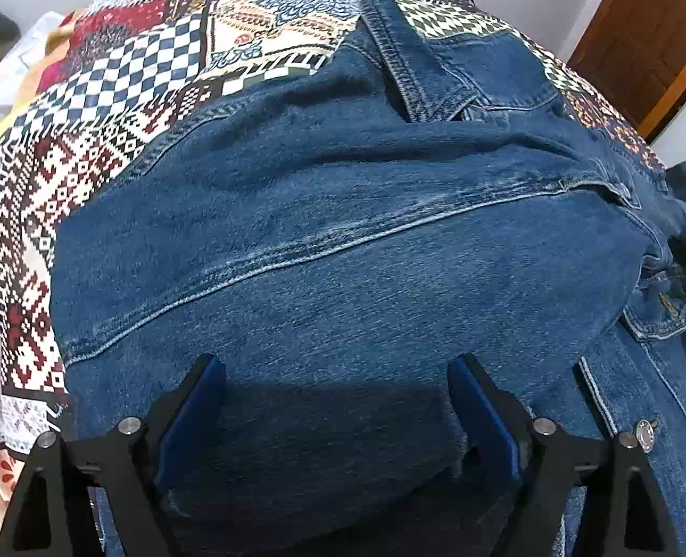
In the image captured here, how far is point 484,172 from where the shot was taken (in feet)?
0.545

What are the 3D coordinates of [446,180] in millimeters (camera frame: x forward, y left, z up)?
(161, -55, 51)

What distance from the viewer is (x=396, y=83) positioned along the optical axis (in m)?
0.164

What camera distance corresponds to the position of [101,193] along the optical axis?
0.149m

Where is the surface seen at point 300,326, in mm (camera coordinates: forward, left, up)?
(121, 16, -18)

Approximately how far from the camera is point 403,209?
0.497ft

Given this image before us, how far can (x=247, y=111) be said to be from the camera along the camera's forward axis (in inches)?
6.22

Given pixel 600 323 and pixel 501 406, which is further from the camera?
pixel 600 323

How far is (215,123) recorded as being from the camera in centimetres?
15.6

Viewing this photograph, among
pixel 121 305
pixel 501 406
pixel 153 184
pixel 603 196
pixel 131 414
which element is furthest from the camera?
pixel 603 196

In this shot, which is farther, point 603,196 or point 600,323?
point 603,196

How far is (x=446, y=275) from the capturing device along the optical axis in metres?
0.136

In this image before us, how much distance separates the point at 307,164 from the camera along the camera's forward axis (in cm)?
15.7

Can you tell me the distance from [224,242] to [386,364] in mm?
86

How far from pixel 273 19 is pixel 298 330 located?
0.251 meters

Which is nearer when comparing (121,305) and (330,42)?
(121,305)

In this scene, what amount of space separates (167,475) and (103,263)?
0.125m

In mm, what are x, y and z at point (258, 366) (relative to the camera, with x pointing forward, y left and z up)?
(113, 30, -32)

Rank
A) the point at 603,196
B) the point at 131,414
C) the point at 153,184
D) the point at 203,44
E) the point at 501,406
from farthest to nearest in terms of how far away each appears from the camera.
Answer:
the point at 203,44 > the point at 603,196 > the point at 153,184 > the point at 131,414 > the point at 501,406

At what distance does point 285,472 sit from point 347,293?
72mm

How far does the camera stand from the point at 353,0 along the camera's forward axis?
8.50 inches

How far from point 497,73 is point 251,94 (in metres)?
0.187

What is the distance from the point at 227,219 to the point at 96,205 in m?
0.090
